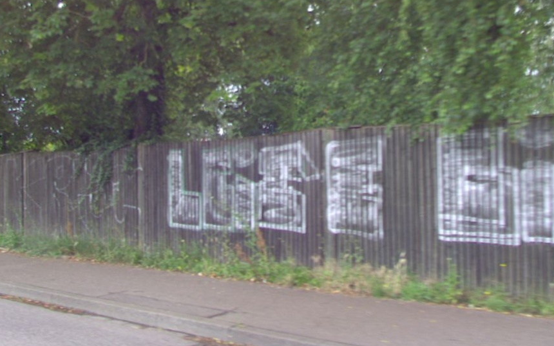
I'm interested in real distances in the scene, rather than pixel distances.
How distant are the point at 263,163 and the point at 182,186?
5.76 ft

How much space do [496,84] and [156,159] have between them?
5905 mm

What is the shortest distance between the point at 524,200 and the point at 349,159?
2.25 meters

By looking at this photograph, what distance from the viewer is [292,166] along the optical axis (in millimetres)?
8974

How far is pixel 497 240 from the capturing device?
23.4 feet

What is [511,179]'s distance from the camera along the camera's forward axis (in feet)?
23.1

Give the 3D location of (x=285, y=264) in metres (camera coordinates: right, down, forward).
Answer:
(0.12, 1.25, 9.05)

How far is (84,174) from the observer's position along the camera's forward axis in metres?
12.2

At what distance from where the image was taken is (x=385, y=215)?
805 centimetres

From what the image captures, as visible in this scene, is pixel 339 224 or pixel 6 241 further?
pixel 6 241

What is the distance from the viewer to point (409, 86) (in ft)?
26.1

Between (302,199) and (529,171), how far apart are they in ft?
10.0

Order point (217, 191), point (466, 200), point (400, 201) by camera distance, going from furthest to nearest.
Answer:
point (217, 191) → point (400, 201) → point (466, 200)

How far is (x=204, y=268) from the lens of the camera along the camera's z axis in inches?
364

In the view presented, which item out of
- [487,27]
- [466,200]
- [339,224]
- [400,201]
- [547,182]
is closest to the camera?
[487,27]

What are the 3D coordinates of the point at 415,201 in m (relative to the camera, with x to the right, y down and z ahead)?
(1.65, 0.33, 7.78)

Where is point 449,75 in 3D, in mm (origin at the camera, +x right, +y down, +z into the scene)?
(2064, -1130, 7761)

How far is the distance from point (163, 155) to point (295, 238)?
3036mm

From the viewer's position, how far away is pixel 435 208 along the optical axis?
7.72 meters

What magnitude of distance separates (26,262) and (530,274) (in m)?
8.27

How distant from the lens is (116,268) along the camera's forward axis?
9.86 metres

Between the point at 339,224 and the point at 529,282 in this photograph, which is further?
the point at 339,224

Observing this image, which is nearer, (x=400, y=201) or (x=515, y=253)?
(x=515, y=253)
